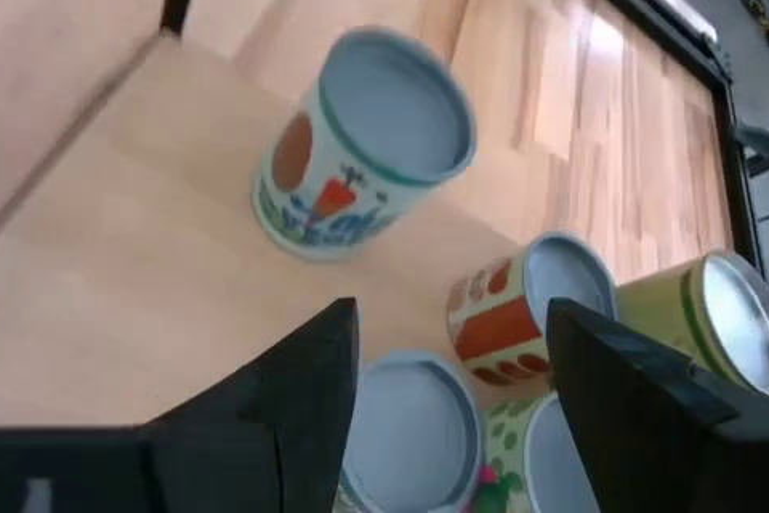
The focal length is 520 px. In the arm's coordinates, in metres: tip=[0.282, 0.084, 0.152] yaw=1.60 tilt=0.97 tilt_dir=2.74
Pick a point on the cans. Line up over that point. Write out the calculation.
Cans: at (375, 145)
Where the gripper would land: (243, 413)
Offset right in the picture ~ 0.002 m
Offset up in the picture ~ 0.075 m
Picture right, in the arm's axes = (cos(yaw), sin(yaw)) = (cos(1.60), sin(1.60)) = (-0.029, 1.000)
Picture up, in the arm's axes = (-sin(yaw), cos(yaw)) = (-1.000, -0.029)
Move = offset right * picture right + offset up * picture up = 0.002 * (-0.029, 1.000) + 0.075 * (-1.000, -0.029) = (-0.075, 0.000) m
New position = tip + move = (0.282, 0.084) + (-0.075, 0.000) = (0.207, 0.084) m
Length of the move = sqrt((-0.075)**2 + 0.000**2) = 0.075 m
Already lined up (within 0.02 m)? 0.075 >= 0.02, so no
